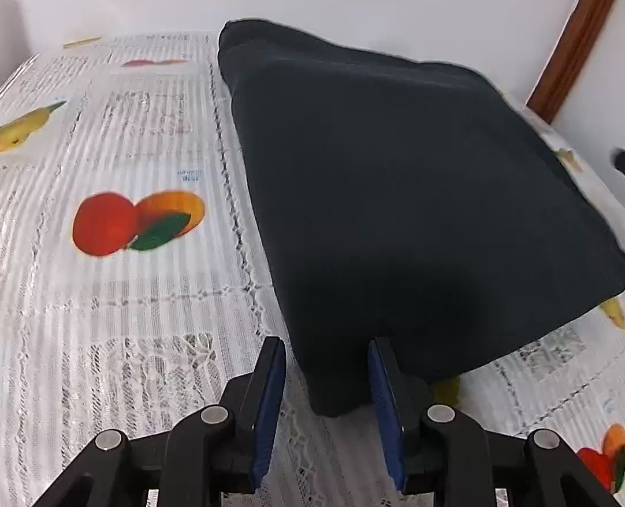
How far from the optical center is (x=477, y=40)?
0.527 meters

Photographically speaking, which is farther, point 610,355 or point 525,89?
point 525,89

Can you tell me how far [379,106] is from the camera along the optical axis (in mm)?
208

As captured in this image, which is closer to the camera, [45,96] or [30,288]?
[30,288]

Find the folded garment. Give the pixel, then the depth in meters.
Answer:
[406, 202], 0.170 meters

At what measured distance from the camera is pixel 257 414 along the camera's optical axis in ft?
0.253

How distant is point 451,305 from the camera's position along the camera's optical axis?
0.145m

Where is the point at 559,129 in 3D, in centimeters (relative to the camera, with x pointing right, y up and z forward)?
(58.5, 29.9, 65.9)

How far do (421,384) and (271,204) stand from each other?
10.5 cm

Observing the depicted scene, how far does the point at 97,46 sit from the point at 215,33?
0.167 m

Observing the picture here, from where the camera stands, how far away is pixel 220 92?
30.7 cm

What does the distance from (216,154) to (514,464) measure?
0.248 m

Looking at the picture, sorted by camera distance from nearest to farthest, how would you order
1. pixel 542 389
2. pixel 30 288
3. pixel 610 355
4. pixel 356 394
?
pixel 356 394
pixel 30 288
pixel 542 389
pixel 610 355

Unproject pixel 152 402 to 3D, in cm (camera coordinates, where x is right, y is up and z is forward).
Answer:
(-6.8, -6.3, 13.1)

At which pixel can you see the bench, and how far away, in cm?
(60,318), 14.1 cm

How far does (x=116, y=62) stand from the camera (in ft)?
1.036

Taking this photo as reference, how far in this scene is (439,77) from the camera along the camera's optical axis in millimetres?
278

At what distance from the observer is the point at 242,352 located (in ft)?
0.511

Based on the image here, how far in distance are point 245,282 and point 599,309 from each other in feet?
0.970
